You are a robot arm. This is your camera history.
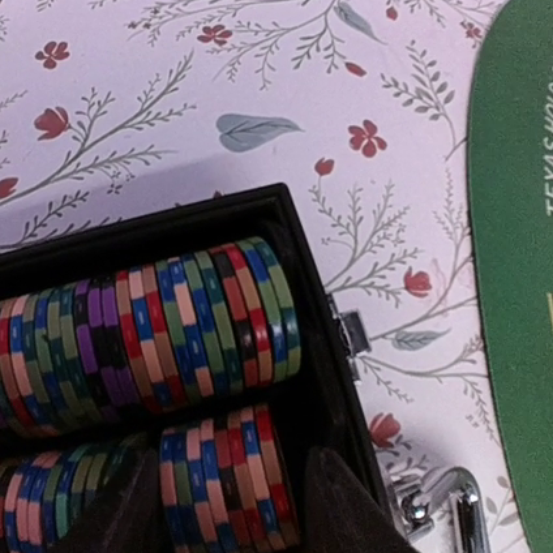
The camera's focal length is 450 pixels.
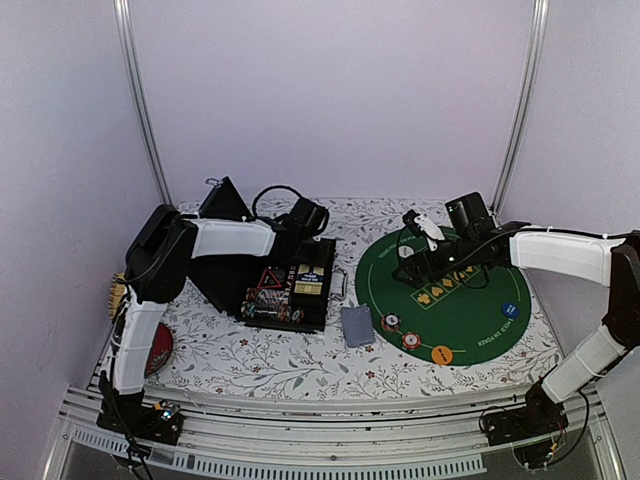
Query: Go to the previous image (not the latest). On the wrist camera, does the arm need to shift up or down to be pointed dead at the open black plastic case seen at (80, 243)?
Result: up
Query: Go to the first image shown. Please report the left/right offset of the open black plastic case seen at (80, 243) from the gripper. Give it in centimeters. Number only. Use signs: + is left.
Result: 4.1
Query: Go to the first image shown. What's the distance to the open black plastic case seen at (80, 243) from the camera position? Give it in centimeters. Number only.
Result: 11.5
